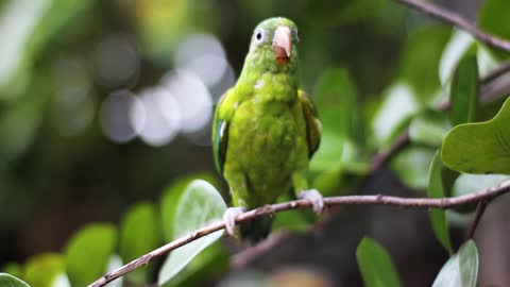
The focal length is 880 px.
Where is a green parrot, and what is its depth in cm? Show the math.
Location: (266, 129)
Edges: (257, 239), (276, 18)
Span in the image = √((276 − 257)² + (239 − 18)²) = 222 px
True span ≈ 17.2 cm
Depth = focal length × true span / span in the image = 880 × 17.2 / 222 = 68.2 cm
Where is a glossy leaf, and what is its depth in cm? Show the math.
Location: (337, 120)
Edges: (328, 171), (337, 68)
Span in the image = √((337 − 328)² + (171 − 68)²) = 103 px
True span ≈ 8.9 cm
Depth = focal length × true span / span in the image = 880 × 8.9 / 103 = 76.0 cm
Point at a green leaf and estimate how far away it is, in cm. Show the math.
Location: (438, 195)
Edges: (436, 152), (451, 253)
Span in the image = √((451 − 436)² + (253 − 152)²) = 102 px
True span ≈ 7.0 cm
Depth = focal length × true span / span in the image = 880 × 7.0 / 102 = 60.4 cm
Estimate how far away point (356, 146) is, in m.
0.79
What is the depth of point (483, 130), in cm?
54.6
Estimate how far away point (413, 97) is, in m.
0.81
